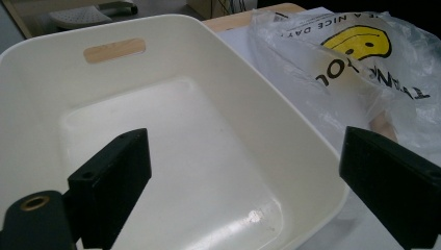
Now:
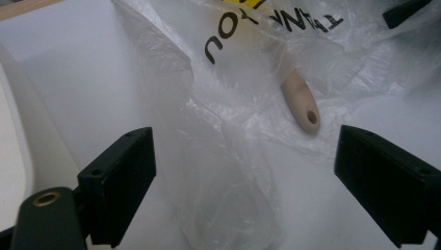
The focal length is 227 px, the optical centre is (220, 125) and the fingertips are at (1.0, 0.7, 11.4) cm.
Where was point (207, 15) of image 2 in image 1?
[319, 58]
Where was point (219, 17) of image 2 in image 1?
[330, 61]
